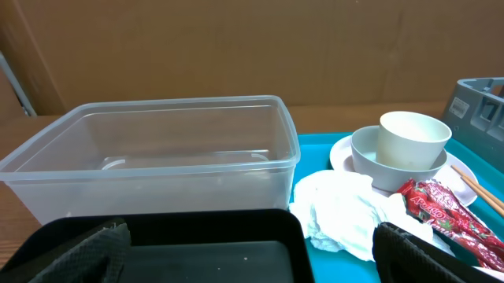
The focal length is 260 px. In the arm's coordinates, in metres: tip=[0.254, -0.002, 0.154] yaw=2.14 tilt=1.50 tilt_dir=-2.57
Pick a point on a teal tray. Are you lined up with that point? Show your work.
Teal tray: at (336, 266)
Spot straight below the gripper: below the image
Error right in the image: about 0.083 m
Error up in the image: about 0.093 m
Image right, in the arm's axes = (cos(yaw), sin(yaw)) = (cos(2.14), sin(2.14)) = (-0.539, 0.842)
Image up, in the arm's axes = (-sin(yaw), cos(yaw)) = (-0.842, -0.539)
Move = error right * image right + error up * image up = 0.083 * (-0.539, 0.842) + 0.093 * (-0.842, -0.539) = (-0.123, 0.020) m
New position = tip + move = (0.254, -0.002) + (-0.123, 0.020) = (0.131, 0.018) m
Distance to move = sqrt((-0.123)^2 + 0.020^2) = 0.125 m
Lined up (within 0.02 m)? 0.125 >= 0.02, so no
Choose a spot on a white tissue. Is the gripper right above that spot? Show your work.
White tissue: at (340, 211)
Spot straight below the gripper: below the image
Error right in the image: about 0.092 m
Error up in the image: about 0.133 m
Image right, in the arm's axes = (cos(yaw), sin(yaw)) = (cos(2.14), sin(2.14)) = (-0.539, 0.842)
Image up, in the arm's axes = (-sin(yaw), cos(yaw)) = (-0.842, -0.539)
Move = error right * image right + error up * image up = 0.092 * (-0.539, 0.842) + 0.133 * (-0.842, -0.539) = (-0.162, 0.006) m
New position = tip + move = (0.254, -0.002) + (-0.162, 0.006) = (0.092, 0.004) m
Distance to move = sqrt((-0.162)^2 + 0.006^2) = 0.162 m
Lined up (within 0.02 m)? 0.162 >= 0.02, so no
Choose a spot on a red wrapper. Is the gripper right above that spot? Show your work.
Red wrapper: at (433, 203)
Spot straight below the gripper: below the image
Error right in the image: about 0.192 m
Error up in the image: about 0.136 m
Image right, in the arm's axes = (cos(yaw), sin(yaw)) = (cos(2.14), sin(2.14)) = (-0.539, 0.842)
Image up, in the arm's axes = (-sin(yaw), cos(yaw)) = (-0.842, -0.539)
Move = error right * image right + error up * image up = 0.192 * (-0.539, 0.842) + 0.136 * (-0.842, -0.539) = (-0.218, 0.088) m
New position = tip + move = (0.254, -0.002) + (-0.218, 0.088) = (0.036, 0.086) m
Distance to move = sqrt((-0.218)^2 + 0.088^2) = 0.235 m
Lined up (within 0.02 m)? 0.235 >= 0.02, so no
